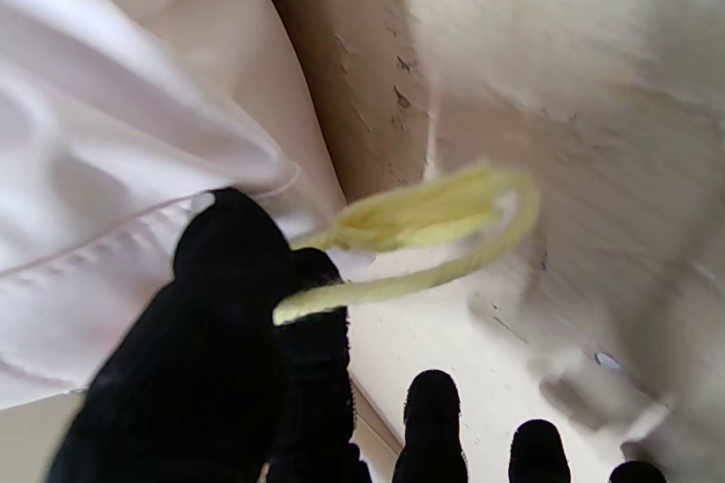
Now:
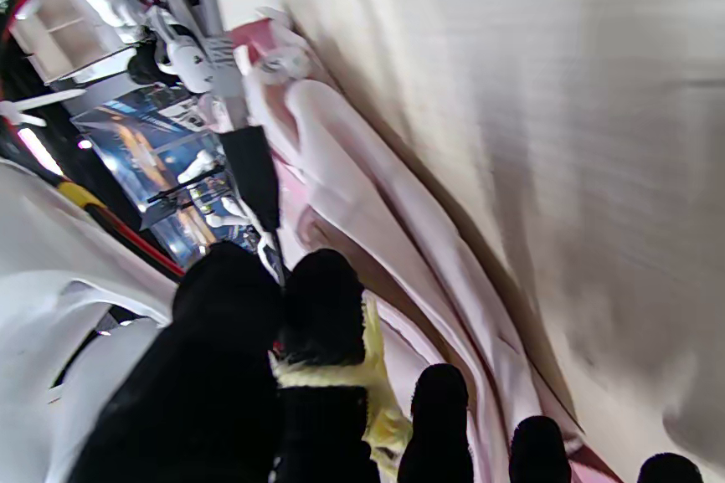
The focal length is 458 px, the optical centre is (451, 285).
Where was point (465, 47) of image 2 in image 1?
out of view
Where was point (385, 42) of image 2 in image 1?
out of view
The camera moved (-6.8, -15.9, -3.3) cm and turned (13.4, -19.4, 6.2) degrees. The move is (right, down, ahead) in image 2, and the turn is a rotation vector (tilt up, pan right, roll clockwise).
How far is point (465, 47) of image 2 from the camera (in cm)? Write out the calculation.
Match in image 1: out of view, so can't triangulate
Depth ~ 15.2 cm
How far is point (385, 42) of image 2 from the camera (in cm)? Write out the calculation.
Match in image 1: out of view, so can't triangulate
Depth ~ 20.7 cm
